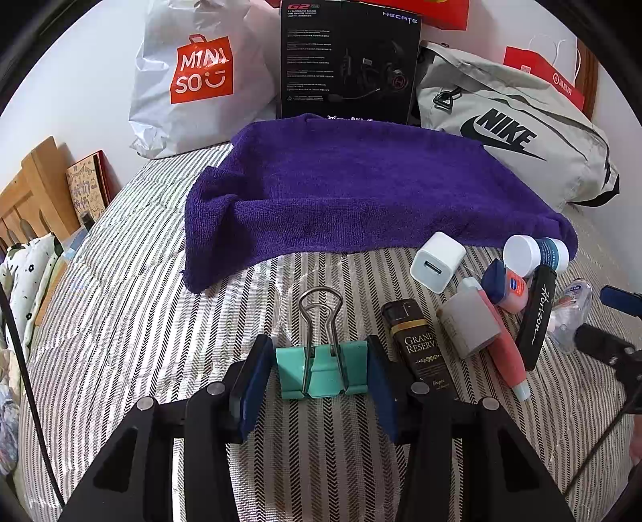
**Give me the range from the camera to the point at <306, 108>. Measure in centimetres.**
31.6 cm

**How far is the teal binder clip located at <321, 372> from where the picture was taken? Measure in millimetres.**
105 mm

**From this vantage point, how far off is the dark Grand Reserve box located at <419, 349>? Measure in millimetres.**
112 mm

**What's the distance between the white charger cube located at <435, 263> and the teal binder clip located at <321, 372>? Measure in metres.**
0.091 m

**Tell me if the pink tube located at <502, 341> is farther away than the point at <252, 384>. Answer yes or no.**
yes

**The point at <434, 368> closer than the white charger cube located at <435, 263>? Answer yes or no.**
yes

